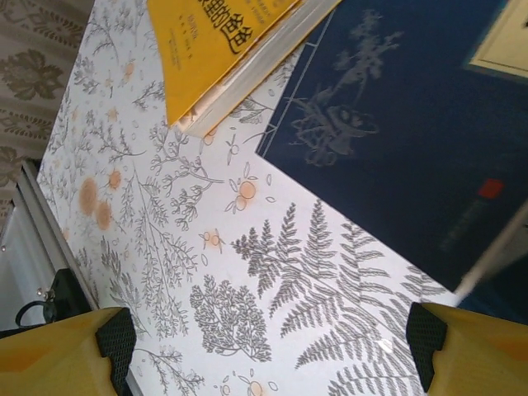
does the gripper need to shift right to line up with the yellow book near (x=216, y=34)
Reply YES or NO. NO
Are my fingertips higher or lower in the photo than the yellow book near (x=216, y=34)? lower
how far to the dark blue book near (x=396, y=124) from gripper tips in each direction 5.7cm right; 4.1cm up; 7.3cm forward
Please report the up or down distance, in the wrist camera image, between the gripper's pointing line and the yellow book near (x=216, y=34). 8.0cm up
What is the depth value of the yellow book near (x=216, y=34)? 20.2cm
